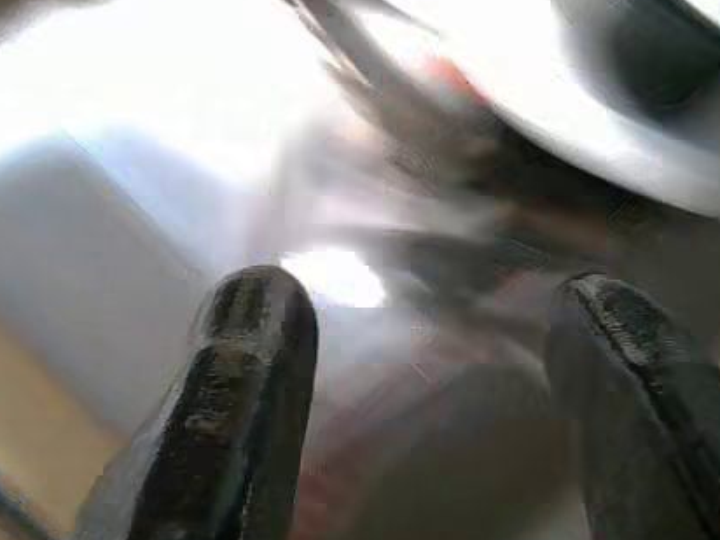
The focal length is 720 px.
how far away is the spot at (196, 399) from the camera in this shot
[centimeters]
Roughly 6.5 centimeters.
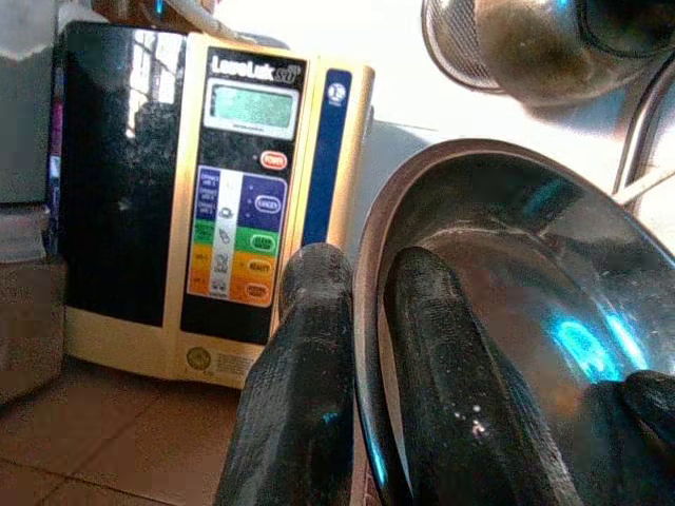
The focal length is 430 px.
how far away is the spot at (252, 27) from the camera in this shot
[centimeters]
Roughly 47.8 centimeters.
